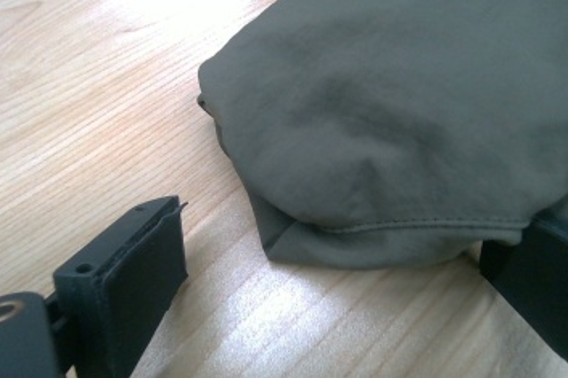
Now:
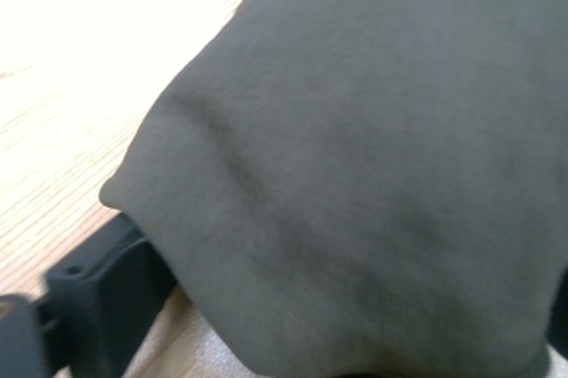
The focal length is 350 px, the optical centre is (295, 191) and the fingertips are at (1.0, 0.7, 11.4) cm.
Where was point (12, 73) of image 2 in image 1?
[135, 29]
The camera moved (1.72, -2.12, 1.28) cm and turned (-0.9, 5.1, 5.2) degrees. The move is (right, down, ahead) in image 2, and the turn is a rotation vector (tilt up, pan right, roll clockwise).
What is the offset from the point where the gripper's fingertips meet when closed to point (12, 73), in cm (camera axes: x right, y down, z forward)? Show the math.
Same point in image 1: (135, 29)
Lens distortion: small
With the camera's turn undone = (135, 29) rotated by (0.9, -5.1, -5.2) degrees = (79, 32)
Disparity in x = 79 - 12 = 67 px
Pixels from centre = 79 - 295 = -216 px
Depth = (focal length * move right - pixels from centre * move ahead) / disparity = (350 * 1.72 - (-216) * 1.28) / 67 = (602 - (-276.48)) / 67 = 878.48 / 67 = 13.1 cm
Right of the camera = (x - centre x) * depth / focal length = (12 - 295) * 13.1 / 350 = -10.6 cm
Down from the camera = (y - centre y) * depth / focal length = (73 - 191) * 13.1 / 350 = -4.4 cm
Offset = (right, down, depth) - fingertips = (-10.6, -4.4, 13.1) - (1.0, 0.7, 11.4) = (-11.6, -5.1, 1.7) cm
Is that point where the fingertips would close? no
